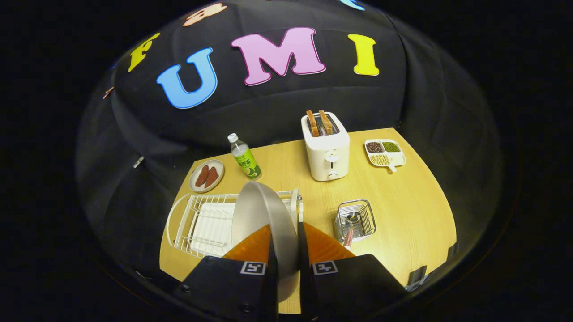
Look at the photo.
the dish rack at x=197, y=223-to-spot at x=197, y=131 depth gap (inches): 7.9
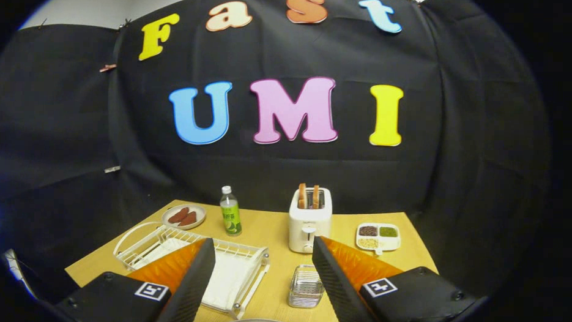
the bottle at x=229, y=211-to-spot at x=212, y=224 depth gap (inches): 3.9
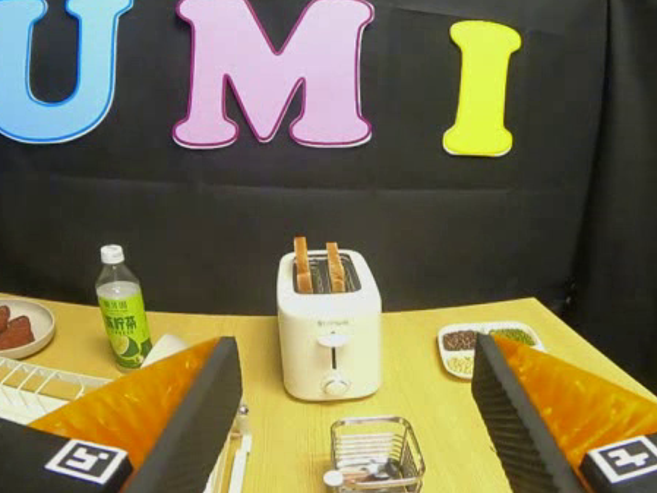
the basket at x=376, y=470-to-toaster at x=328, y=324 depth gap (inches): 4.1
